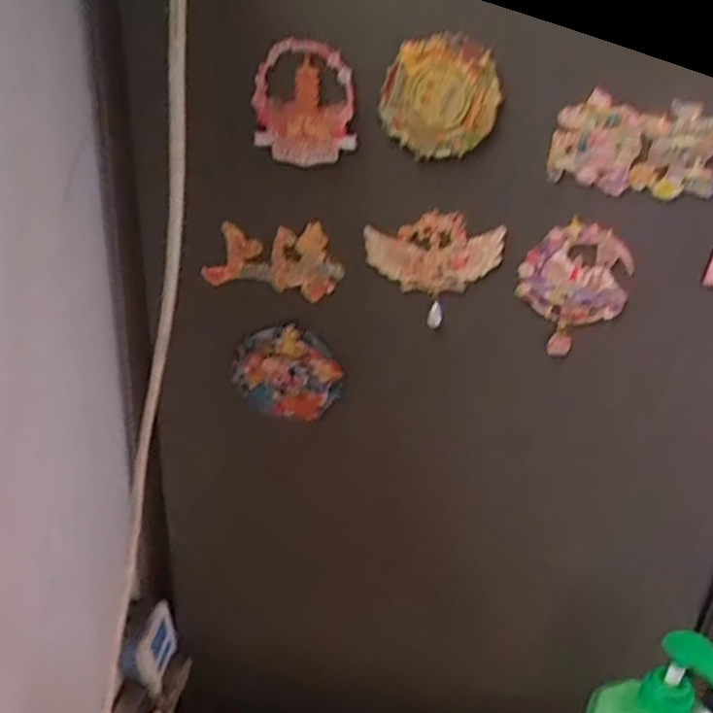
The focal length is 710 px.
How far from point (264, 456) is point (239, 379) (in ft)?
0.667

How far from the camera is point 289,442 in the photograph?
0.753 meters

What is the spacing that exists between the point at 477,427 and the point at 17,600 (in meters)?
0.416

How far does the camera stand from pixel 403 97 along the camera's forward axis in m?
0.454

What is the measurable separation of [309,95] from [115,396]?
30.6 centimetres

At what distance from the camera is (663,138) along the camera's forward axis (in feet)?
1.411

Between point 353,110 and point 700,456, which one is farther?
point 700,456

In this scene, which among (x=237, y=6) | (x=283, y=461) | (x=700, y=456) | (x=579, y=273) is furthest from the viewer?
(x=283, y=461)

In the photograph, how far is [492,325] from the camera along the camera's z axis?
1.821 ft

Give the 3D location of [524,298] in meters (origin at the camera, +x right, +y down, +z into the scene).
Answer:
(0.122, -0.042, 0.514)

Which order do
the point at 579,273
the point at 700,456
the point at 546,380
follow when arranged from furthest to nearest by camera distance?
1. the point at 700,456
2. the point at 546,380
3. the point at 579,273

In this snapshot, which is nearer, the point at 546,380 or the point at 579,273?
the point at 579,273

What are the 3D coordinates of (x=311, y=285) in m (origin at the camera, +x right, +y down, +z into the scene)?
(-0.034, -0.054, 0.537)

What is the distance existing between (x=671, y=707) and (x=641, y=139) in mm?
409

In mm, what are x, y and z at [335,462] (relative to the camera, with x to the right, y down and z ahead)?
(-22, 114, 760)

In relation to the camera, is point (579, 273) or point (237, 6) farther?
point (579, 273)

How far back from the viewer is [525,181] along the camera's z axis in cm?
47.0

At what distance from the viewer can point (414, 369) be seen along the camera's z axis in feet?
2.081

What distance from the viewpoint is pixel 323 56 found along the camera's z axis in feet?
1.429

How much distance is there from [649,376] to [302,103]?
0.358 meters

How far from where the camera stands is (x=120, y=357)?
0.605 m

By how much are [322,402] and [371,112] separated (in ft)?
0.775

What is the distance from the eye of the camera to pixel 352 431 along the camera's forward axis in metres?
0.724
